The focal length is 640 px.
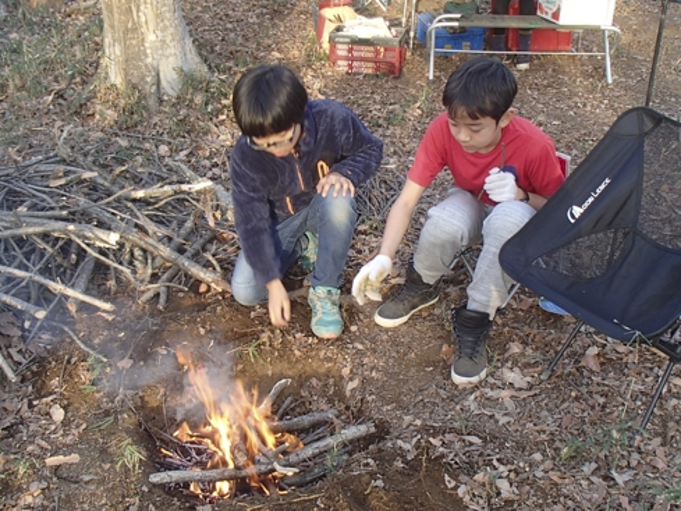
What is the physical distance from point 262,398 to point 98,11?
5833mm

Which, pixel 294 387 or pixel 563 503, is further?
pixel 294 387

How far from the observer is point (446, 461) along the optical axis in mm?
2438

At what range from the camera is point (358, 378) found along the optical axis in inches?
114

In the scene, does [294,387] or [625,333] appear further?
[294,387]

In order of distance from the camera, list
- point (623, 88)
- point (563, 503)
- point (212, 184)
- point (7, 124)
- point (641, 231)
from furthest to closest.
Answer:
1. point (623, 88)
2. point (7, 124)
3. point (212, 184)
4. point (641, 231)
5. point (563, 503)

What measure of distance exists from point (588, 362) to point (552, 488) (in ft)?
2.46

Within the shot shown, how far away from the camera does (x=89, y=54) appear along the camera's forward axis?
5932 mm

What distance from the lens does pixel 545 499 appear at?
89.8 inches

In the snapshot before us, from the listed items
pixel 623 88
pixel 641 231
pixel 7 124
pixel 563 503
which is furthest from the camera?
pixel 623 88

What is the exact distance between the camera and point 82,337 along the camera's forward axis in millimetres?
3082

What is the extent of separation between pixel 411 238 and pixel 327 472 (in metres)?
1.64

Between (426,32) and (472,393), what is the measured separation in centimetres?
460

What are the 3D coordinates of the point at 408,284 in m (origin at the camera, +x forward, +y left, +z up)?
(3.14, -0.34, -0.14)

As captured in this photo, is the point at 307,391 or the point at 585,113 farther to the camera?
the point at 585,113

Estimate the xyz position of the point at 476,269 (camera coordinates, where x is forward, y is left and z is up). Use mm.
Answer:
(2741, -591, -60)

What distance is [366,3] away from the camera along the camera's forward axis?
7871 millimetres

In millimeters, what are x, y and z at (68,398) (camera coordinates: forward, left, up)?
(2810, 1192, -630)

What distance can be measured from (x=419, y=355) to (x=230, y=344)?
2.99 ft

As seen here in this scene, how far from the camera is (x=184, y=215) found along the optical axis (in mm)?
3715

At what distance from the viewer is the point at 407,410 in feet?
8.88

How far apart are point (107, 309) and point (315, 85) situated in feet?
11.1

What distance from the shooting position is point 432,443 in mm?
2515
